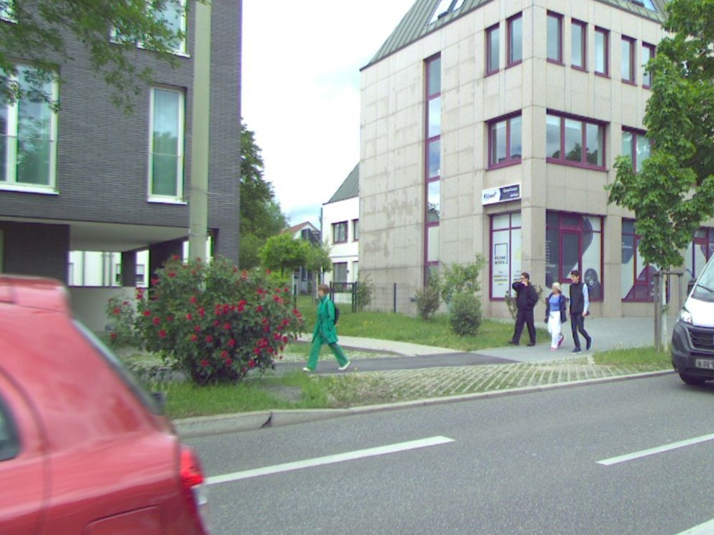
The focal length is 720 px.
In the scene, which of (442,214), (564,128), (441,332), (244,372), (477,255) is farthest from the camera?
(442,214)

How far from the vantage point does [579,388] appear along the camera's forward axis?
963 cm

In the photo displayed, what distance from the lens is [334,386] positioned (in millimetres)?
9919

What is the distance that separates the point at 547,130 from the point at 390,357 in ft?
39.5

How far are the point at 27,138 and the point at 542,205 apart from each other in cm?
1469

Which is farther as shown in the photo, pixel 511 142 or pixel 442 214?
pixel 442 214

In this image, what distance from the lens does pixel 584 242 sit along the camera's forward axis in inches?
970

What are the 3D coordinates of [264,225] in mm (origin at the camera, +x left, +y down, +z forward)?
(7317, -3324, 60341)

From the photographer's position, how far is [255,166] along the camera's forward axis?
64800 millimetres

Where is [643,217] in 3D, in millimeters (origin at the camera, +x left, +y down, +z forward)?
(-5886, -1005, 14193)

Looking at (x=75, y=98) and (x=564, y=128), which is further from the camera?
(x=564, y=128)

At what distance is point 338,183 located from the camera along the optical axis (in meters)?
62.6

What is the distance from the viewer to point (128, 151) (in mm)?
17303

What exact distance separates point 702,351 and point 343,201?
168 ft

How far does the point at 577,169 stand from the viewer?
2419 cm

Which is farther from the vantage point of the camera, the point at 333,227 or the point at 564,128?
the point at 333,227

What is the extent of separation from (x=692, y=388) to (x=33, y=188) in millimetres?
13955

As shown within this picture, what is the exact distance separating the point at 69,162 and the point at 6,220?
2138 millimetres

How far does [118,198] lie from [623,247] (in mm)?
17281

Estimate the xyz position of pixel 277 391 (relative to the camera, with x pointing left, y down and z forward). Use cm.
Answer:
(89, 138, 852)

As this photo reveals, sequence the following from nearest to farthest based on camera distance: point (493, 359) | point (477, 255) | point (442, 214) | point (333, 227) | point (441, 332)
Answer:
point (493, 359), point (441, 332), point (477, 255), point (442, 214), point (333, 227)

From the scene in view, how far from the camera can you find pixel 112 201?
1710 centimetres

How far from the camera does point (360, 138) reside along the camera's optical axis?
33832 millimetres
